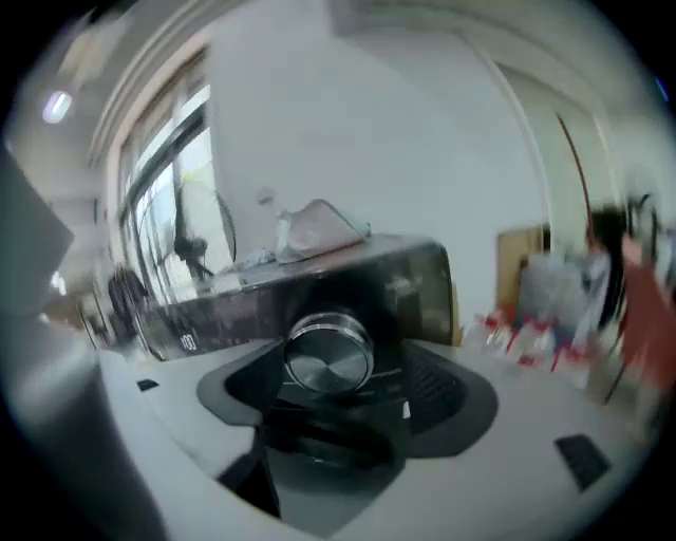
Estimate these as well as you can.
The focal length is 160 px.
### Please compute the straight-line distance between the round silver dial @ (330, 354) and the point at (317, 322). No need to be exact. Don't use digits.
nineteen millimetres

### camera to the point at (407, 230) distance pls
No need to be exact. Don't use digits.
eight hundred fifty-nine millimetres

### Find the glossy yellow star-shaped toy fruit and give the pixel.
not in the image

### Compute the depth of the point at (362, 320) in camera coordinates. No need to be exact. Don't use digits.
ninety-one millimetres

